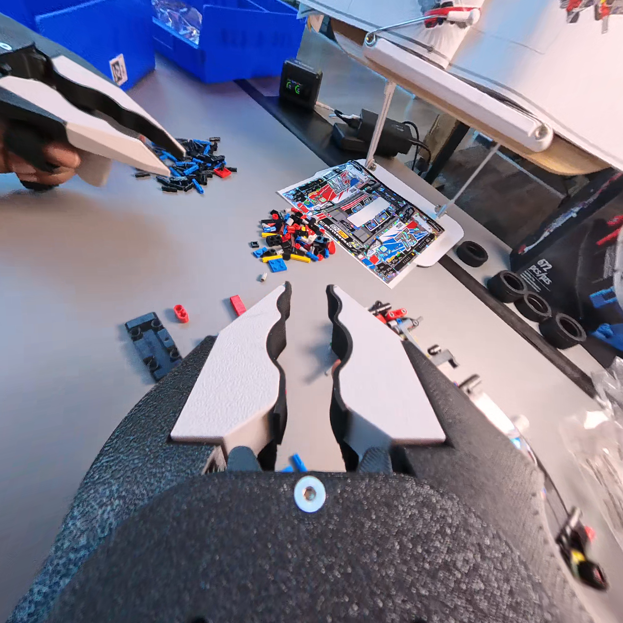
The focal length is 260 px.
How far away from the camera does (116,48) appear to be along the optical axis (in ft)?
1.16

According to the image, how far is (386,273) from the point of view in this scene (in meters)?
0.33

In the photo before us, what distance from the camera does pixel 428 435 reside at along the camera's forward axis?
64mm

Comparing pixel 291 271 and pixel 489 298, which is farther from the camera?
pixel 489 298

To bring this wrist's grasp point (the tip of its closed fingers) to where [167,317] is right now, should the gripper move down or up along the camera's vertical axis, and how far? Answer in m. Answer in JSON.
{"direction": "down", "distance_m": 0.020}

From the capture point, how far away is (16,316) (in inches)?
7.66

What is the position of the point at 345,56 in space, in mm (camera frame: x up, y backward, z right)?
(3457, -3545, 464)

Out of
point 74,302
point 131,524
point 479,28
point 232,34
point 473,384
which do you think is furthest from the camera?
point 232,34

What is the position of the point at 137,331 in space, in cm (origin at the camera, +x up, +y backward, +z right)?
(-1.6, -20.6, -13.7)

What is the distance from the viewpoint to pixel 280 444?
0.633ft

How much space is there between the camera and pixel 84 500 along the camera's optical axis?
0.05m

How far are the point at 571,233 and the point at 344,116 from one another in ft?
1.32

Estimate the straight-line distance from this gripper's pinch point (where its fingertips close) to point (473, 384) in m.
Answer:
0.14

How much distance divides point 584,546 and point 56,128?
43.6cm

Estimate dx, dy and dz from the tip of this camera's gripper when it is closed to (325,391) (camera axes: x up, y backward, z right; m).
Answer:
(-0.083, -0.073, 0.012)

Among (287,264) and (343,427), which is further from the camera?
(287,264)

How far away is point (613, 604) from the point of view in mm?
192

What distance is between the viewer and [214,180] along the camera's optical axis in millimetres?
341

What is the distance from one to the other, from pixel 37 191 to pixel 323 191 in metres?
0.32

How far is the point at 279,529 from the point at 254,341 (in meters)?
0.06

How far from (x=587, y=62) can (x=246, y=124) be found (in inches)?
16.71

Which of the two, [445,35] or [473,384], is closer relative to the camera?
[473,384]

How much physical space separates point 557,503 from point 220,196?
0.41 metres

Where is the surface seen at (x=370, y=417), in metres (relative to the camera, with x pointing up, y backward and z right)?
(-0.028, -0.068, 0.015)

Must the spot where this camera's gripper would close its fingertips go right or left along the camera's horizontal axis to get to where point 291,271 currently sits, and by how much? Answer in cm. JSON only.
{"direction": "left", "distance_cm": 2.2}

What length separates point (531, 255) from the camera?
0.38 metres

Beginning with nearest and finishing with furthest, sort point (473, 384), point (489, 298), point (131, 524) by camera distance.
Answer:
point (131, 524)
point (473, 384)
point (489, 298)
